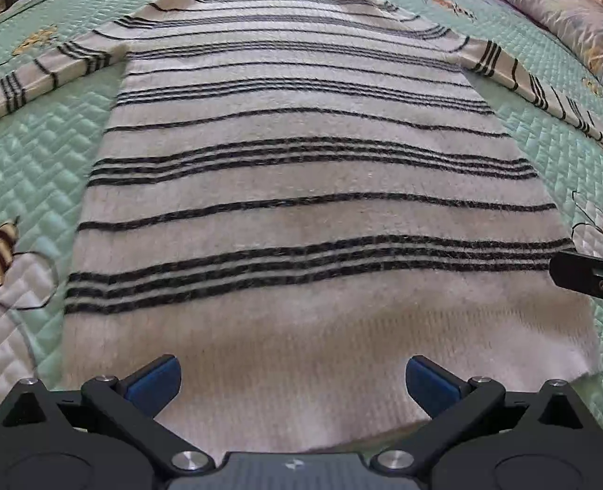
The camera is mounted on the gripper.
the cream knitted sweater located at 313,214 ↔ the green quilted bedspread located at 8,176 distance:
26.5 cm
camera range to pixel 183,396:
15.4 cm
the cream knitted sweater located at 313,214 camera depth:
21.7 cm
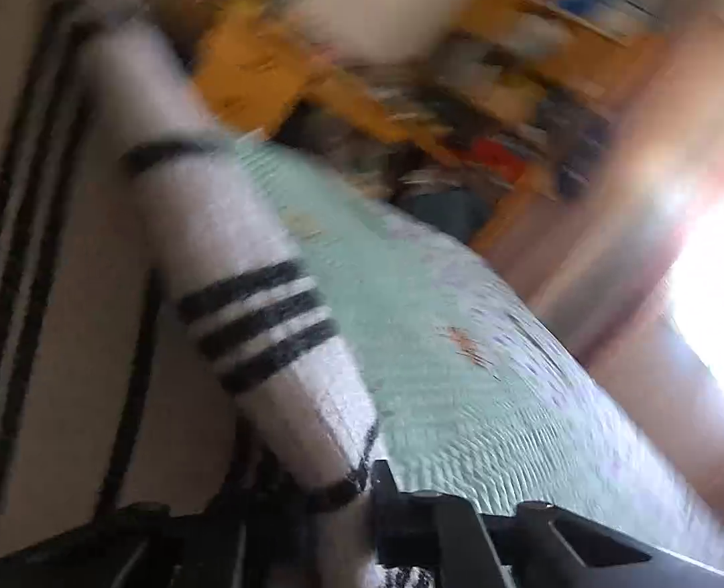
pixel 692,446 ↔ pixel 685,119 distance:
160.2 cm
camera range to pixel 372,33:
228.3 cm
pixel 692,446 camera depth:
192.2 cm
